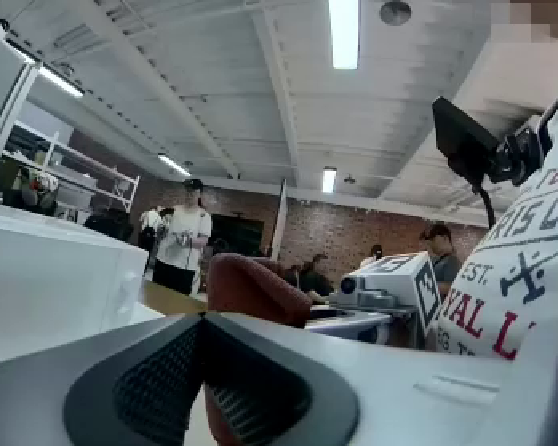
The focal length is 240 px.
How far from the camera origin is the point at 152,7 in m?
1.449

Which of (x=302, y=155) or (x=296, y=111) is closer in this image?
(x=296, y=111)

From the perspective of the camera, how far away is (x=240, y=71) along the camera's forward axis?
2.385 m

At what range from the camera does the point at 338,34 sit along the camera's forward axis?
4.613 ft

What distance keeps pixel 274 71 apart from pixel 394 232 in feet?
14.476

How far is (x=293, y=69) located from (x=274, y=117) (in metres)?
1.019

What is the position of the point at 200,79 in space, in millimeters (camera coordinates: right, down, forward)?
(-860, -1764, 2524)

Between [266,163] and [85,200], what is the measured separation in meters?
4.287

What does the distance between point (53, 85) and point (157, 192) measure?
302.2 centimetres

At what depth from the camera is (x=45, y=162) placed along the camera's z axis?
2169 millimetres

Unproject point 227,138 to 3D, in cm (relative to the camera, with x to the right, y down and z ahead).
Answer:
(-86.1, -152.3, 409.9)

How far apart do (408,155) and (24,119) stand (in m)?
6.480

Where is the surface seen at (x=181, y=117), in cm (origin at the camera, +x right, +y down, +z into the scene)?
(-136.4, -157.0, 312.8)

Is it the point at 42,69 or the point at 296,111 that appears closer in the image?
the point at 42,69

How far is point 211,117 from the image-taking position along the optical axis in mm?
3444

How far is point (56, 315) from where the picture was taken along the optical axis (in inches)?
10.63

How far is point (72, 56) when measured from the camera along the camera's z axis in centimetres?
178.6

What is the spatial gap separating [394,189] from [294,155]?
2.397 meters

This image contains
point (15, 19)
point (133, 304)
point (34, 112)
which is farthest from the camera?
point (34, 112)

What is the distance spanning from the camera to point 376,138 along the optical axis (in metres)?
3.467

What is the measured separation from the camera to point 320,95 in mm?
2697

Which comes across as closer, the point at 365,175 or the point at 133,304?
the point at 133,304

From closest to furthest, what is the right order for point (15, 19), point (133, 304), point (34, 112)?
point (133, 304)
point (15, 19)
point (34, 112)
